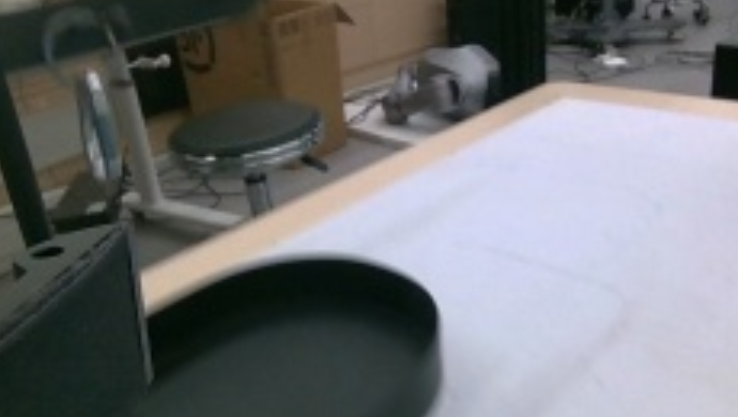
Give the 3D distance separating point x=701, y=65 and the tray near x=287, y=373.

Approximately 3.112 metres.

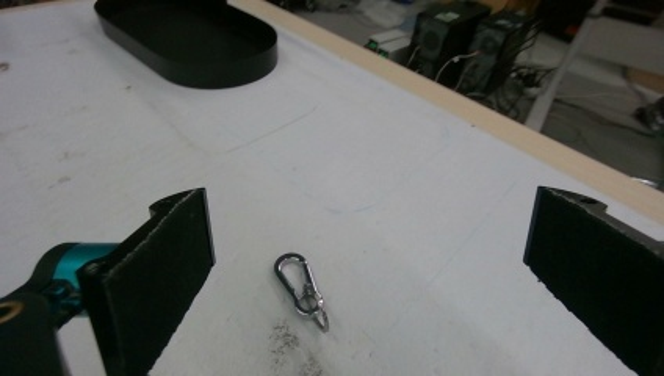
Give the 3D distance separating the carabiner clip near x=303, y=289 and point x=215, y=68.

Approximately 0.264 metres.

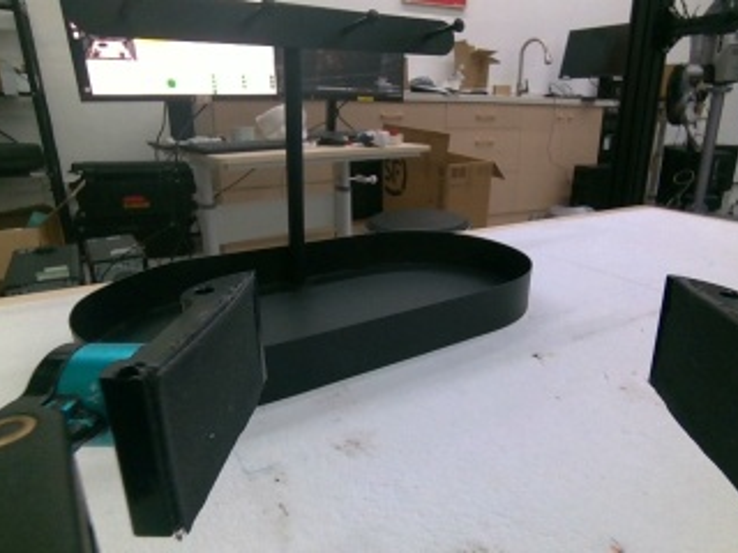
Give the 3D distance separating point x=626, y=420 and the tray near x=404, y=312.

Approximately 0.120 metres.

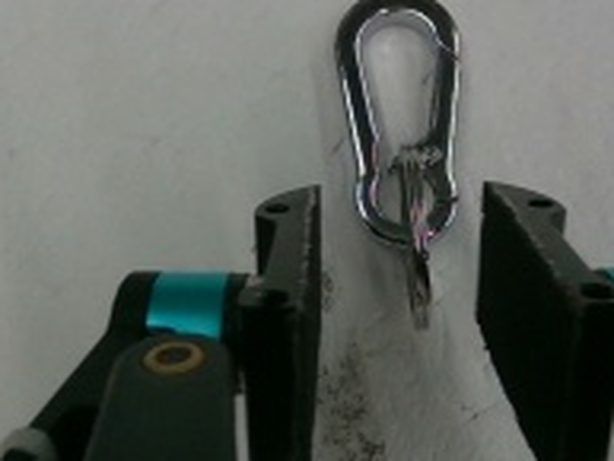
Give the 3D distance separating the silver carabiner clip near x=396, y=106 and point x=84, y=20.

Approximately 0.065 metres.

